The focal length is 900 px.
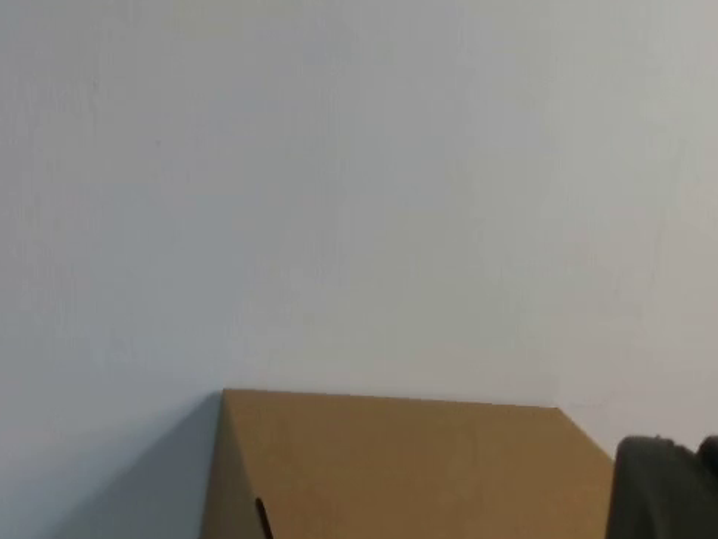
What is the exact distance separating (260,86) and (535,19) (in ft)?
0.572

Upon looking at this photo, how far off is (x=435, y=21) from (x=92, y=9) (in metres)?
0.196

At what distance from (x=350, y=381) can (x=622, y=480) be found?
0.520 meters

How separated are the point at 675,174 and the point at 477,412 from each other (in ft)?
0.711

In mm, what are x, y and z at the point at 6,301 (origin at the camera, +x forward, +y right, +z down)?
(547, -214, 20)

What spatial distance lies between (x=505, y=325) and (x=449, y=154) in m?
0.137

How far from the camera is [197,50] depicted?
517mm

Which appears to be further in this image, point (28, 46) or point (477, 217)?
point (477, 217)

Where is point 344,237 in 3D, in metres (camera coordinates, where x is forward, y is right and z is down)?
(0.583, -0.009, -0.021)

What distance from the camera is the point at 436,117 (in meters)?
0.569

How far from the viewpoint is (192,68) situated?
52.0 centimetres

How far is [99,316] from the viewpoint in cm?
56.4

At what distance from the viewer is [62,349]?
56.5 centimetres

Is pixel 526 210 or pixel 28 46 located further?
pixel 526 210

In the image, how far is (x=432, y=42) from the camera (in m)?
0.550

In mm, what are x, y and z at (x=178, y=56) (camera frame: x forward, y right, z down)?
(516, -102, -120)

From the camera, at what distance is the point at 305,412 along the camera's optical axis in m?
0.597

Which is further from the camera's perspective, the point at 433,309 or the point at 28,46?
the point at 433,309

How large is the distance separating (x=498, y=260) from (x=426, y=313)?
0.062 metres

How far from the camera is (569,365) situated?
670 millimetres

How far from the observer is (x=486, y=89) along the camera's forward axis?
1.874ft
